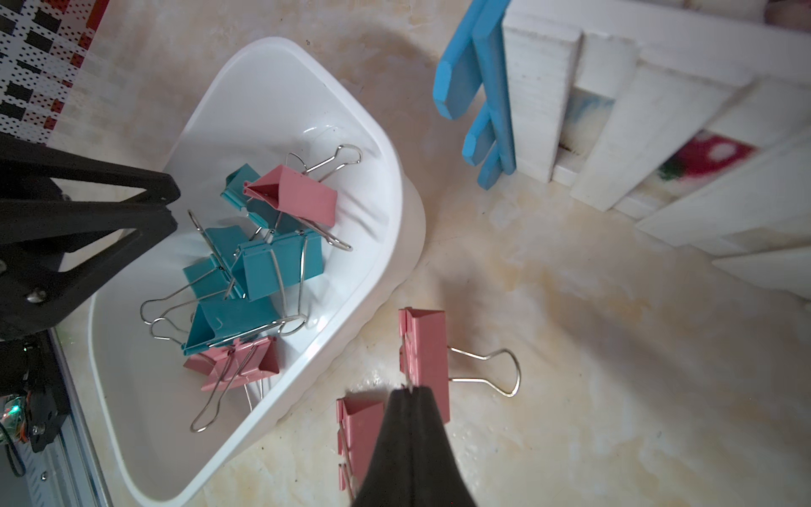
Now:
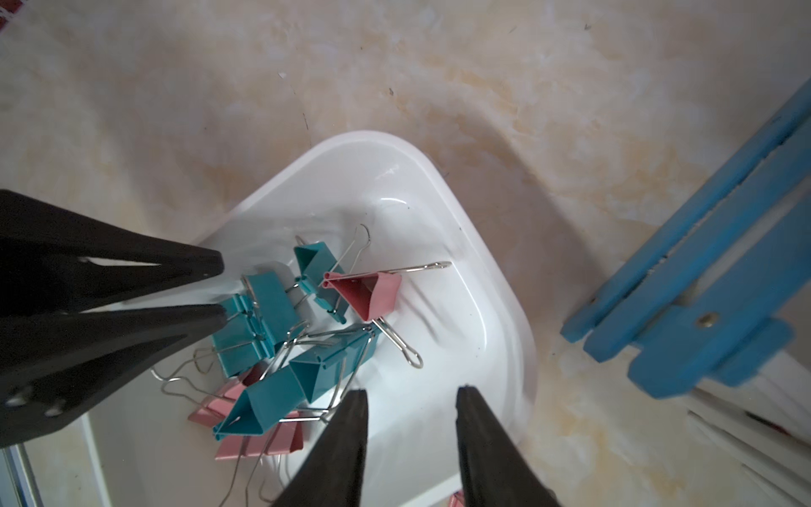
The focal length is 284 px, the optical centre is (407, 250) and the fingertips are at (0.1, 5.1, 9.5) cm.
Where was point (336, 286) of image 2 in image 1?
[258, 193]
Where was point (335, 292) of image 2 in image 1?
[263, 203]
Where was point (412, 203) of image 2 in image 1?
[335, 123]
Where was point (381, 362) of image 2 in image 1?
[332, 275]
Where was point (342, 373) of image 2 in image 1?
[281, 277]
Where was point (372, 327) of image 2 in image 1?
[305, 231]
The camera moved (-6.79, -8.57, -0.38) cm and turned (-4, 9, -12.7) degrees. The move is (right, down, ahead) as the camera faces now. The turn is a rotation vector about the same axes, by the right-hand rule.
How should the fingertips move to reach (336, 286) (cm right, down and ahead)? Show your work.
In image 1: (258, 193)
Lens distortion: small
Corrected for the turn = (258, 193) rotated by (4, -9, 12.7) degrees = (213, 124)
Shift in y = 124 - 286 = -162 px
Pixels from centre = 124 - 250 = -126 px
Depth = (focal length * move down - pixels from centre * move ahead) / shift = (284 * (-8.57) - (-126) * (-0.38)) / (-162) = (-2433.88 - 47.88) / (-162) = -2481.76 / (-162) = 15.3 cm
Right of the camera = (x - centre x) * depth / focal length = (336 - 407) * 15.3 / 284 = -3.8 cm
Down from the camera = (y - centre y) * depth / focal length = (286 - 250) * 15.3 / 284 = 1.9 cm
From the fingertips = (right, down, depth) - fingertips = (-3.8, 1.9, 15.3) - (0.1, 5.1, 9.5) = (-3.9, -3.2, 5.8) cm
Would the fingertips close on that exact spot? no
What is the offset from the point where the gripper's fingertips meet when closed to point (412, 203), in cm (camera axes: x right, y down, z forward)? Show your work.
In image 1: (335, 123)
Lens distortion: small
Corrected for the turn = (335, 123) rotated by (4, -9, 12.7) degrees = (317, 73)
Shift in y = 73 - 203 = -130 px
Pixels from centre = 73 - 250 = -177 px
Depth = (focal length * move down - pixels from centre * move ahead) / shift = (284 * (-8.57) - (-177) * (-0.38)) / (-130) = (-2433.88 - 67.26) / (-130) = -2501.14 / (-130) = 19.2 cm
Right of the camera ≈ 0.4 cm
Down from the camera ≈ -2.9 cm
From the fingertips = (right, down, depth) - fingertips = (0.4, -2.9, 19.2) - (0.1, 5.1, 9.5) = (0.3, -8.0, 9.7) cm
Would the fingertips close on that exact spot? no
